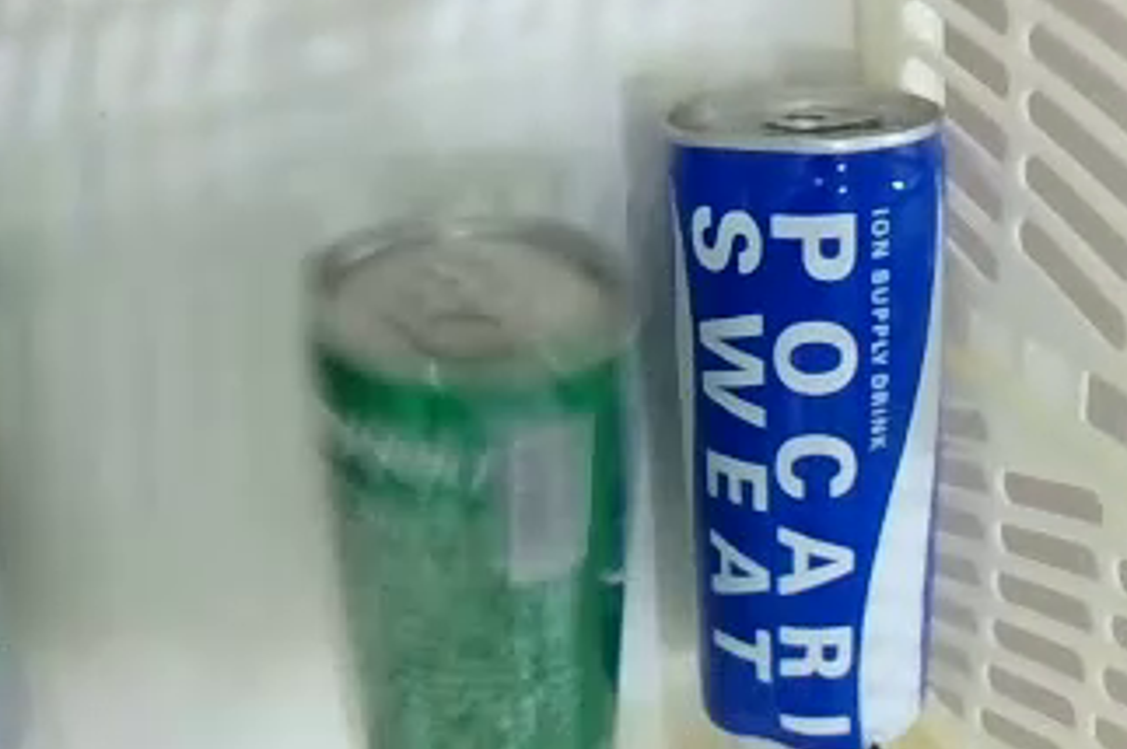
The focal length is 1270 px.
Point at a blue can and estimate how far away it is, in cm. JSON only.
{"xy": [806, 187], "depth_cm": 20.6}
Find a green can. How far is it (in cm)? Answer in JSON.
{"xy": [470, 341], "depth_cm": 19.8}
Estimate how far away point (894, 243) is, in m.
0.21
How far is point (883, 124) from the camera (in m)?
0.21
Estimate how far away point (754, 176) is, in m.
0.21
